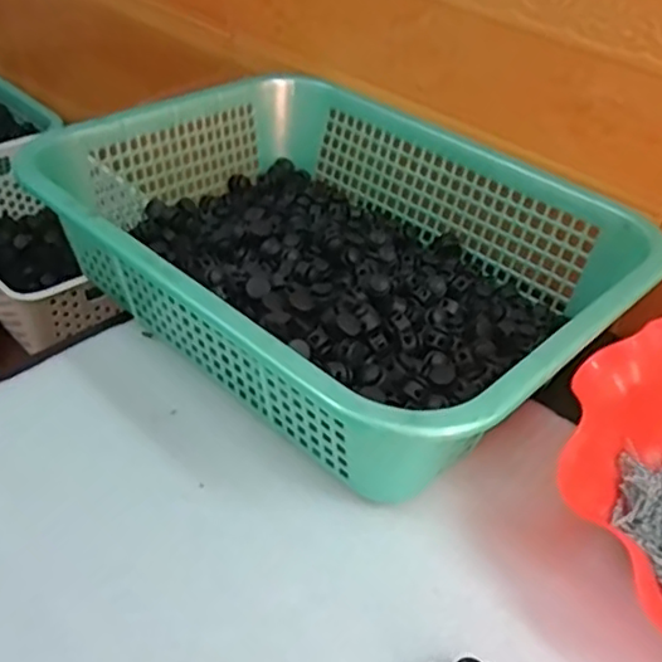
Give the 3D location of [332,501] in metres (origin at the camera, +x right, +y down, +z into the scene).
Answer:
(0.001, 0.100, 0.435)

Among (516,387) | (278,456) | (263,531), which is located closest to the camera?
(516,387)

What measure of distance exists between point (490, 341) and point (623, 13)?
22.9cm

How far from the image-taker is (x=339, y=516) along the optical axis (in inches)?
16.80

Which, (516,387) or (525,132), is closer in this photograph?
(516,387)

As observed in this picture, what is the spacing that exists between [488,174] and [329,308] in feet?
0.623

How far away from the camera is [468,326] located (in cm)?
51.1

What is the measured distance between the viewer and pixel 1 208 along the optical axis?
3.186ft

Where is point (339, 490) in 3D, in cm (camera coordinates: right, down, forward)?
(0.5, 9.5, 44.0)

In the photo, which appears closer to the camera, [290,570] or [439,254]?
[290,570]

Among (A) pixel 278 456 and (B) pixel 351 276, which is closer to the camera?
(A) pixel 278 456

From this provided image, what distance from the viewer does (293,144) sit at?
0.685 metres

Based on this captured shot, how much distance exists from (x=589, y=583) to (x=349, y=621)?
0.138m

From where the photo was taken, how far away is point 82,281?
75.6 centimetres

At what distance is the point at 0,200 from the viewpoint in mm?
964

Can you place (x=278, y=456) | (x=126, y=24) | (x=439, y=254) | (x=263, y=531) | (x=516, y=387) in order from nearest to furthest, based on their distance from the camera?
(x=516, y=387) → (x=263, y=531) → (x=278, y=456) → (x=439, y=254) → (x=126, y=24)

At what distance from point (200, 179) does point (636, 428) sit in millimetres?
405

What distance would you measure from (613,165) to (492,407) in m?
0.270

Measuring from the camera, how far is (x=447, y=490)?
44.2 centimetres

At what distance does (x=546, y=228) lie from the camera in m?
0.558

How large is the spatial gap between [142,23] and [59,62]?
0.511 feet

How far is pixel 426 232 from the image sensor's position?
62.9cm

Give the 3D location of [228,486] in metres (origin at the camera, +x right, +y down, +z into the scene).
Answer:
(-0.061, 0.092, 0.439)
